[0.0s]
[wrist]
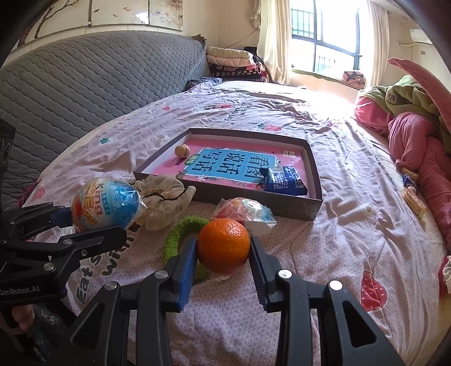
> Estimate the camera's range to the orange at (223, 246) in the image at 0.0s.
Judging by eye, the orange at (223, 246) in the image at 0.0s is 10.2 centimeters from the camera.
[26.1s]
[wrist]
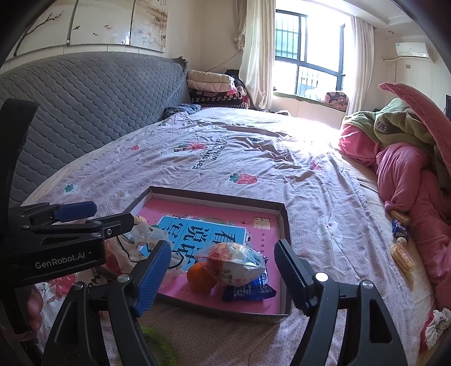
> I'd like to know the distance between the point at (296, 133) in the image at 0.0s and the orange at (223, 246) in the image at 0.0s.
The point at (296, 133) in the image at 0.0s and the orange at (223, 246) in the image at 0.0s are 48.6 centimeters apart.
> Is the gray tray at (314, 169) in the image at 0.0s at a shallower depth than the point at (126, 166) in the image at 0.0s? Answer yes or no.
yes
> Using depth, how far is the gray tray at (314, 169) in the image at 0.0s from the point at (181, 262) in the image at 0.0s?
The gray tray at (314, 169) in the image at 0.0s and the point at (181, 262) in the image at 0.0s sit about 27.1 centimeters from each other.
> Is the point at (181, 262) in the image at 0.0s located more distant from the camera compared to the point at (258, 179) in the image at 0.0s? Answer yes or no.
no
